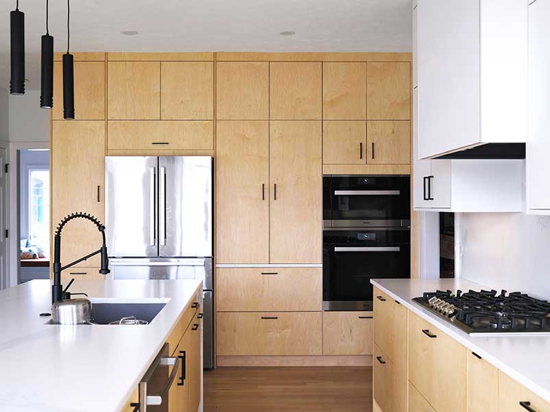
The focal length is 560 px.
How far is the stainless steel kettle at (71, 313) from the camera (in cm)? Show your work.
Endpoints: (50, 312), (91, 310)
Real size ≈ 16.2 cm
Apparent size = sqrt((91 - 50)^2 + (312 - 310)^2) = 41 px
Depth = focal length * real size / apparent size = 560 * 16.2 / 41 = 221.3 cm
